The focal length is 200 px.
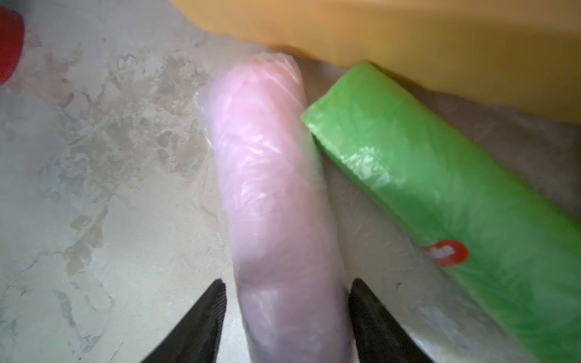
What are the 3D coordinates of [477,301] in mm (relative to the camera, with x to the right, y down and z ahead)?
(72, 42, 76)

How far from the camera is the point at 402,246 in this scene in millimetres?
111

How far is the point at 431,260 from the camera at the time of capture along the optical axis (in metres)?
0.106

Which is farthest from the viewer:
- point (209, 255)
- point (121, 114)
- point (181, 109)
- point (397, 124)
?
point (121, 114)

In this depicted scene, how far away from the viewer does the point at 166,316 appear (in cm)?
15.4

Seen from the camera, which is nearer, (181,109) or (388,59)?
(388,59)

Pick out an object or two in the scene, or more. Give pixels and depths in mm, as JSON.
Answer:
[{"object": "worktop", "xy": [93, 188], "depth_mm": 191}, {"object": "green roll", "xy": [440, 188], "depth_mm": 74}]

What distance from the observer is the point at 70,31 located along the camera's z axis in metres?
0.225

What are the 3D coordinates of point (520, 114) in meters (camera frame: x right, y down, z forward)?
(0.112, -0.029, 0.097)

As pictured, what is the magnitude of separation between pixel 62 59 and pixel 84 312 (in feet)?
0.811

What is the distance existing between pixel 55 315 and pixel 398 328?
297 mm

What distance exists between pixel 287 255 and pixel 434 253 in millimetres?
59

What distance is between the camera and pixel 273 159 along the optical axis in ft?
0.292

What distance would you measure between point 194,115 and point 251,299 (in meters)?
0.135

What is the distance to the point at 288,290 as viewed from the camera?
8.4 centimetres

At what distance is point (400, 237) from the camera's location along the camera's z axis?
0.111 m

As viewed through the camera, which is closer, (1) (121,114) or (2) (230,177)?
(2) (230,177)

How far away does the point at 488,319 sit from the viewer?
0.319 feet
